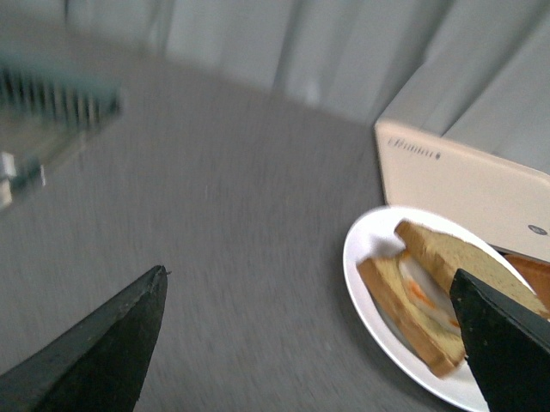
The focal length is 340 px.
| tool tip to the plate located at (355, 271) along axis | 18 cm |
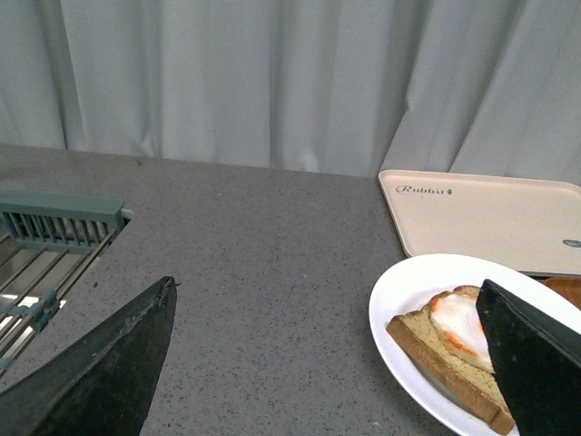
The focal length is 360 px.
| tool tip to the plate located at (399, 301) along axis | 21 cm |
